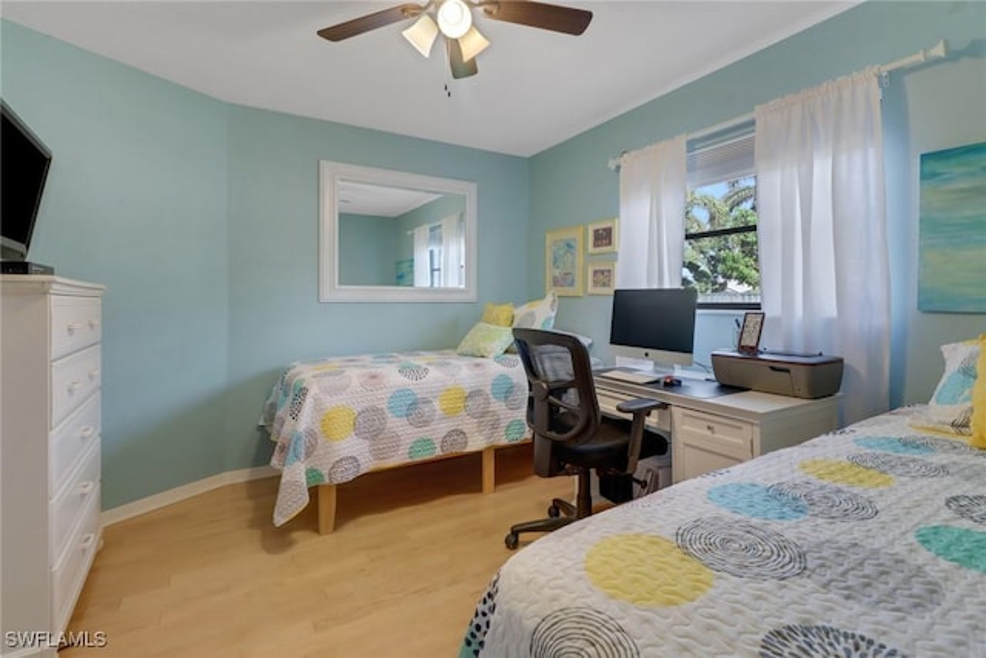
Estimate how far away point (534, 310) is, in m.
3.309
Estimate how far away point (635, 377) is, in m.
2.309
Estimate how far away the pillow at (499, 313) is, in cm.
352.5
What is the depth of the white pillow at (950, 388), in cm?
149.1
